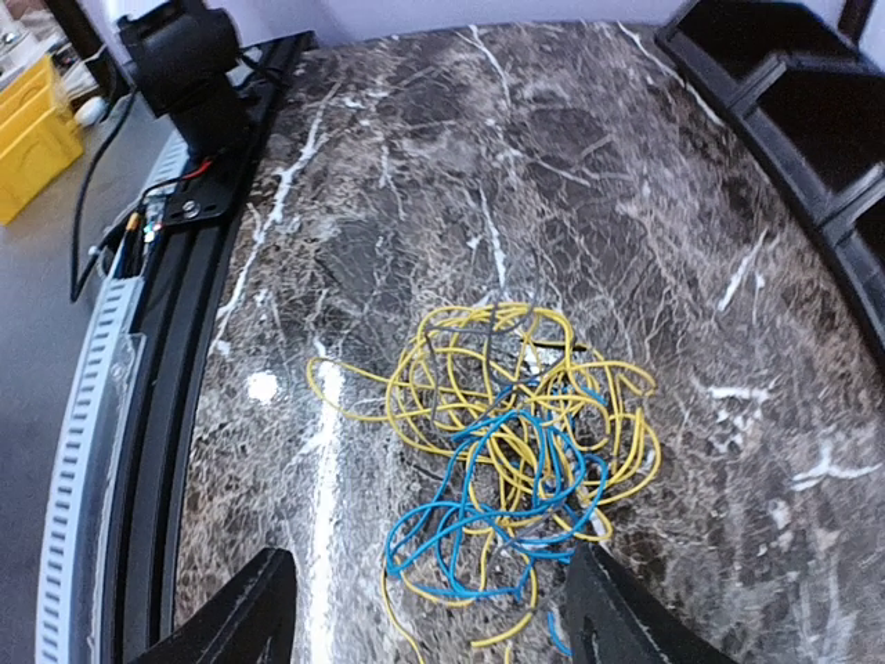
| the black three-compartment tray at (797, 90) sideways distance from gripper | right by 0.281 m |
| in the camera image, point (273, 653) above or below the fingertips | below |
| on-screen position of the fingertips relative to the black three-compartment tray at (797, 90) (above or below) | below |
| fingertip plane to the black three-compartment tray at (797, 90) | 0.249 m |
